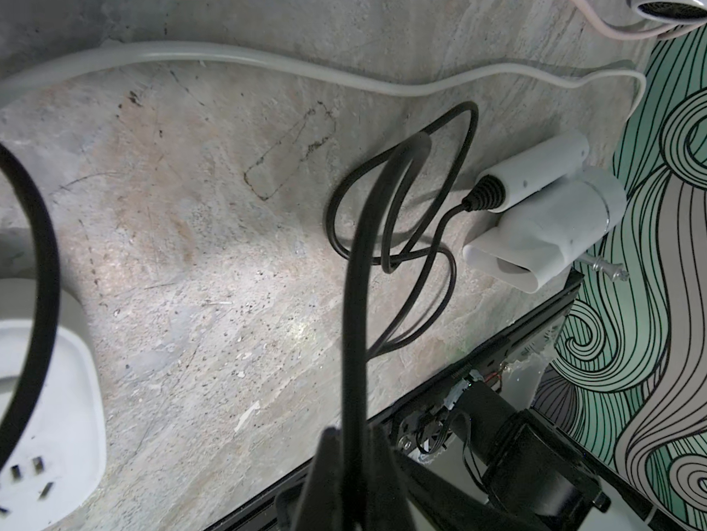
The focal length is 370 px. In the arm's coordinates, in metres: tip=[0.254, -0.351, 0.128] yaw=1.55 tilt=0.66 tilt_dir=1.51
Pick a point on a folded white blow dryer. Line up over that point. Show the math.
Folded white blow dryer: at (552, 214)
Where the gripper would land: (203, 247)
Error right in the picture ≈ 0.262 m
Error up in the picture ≈ -0.044 m (as if seen from straight overhead; perspective puts the point's pixel above the landing spot)
Picture right, in the arm's axes = (cos(yaw), sin(yaw)) = (cos(1.55), sin(1.55)) = (0.021, 1.000)
Picture up, in the arm's axes = (-sin(yaw), cos(yaw)) = (-1.000, 0.021)
Move = error right · picture right + error up · picture up = 0.262 · (0.021, 1.000) + (-0.044) · (-1.000, 0.021) = (0.050, 0.261) m
Target = tip + move = (0.254, -0.351) + (0.050, 0.261) = (0.304, -0.090) m
Distance to move = √(0.050² + 0.261²) = 0.266 m
Lined up already (within 0.02 m)? 0.266 ≥ 0.02, so no
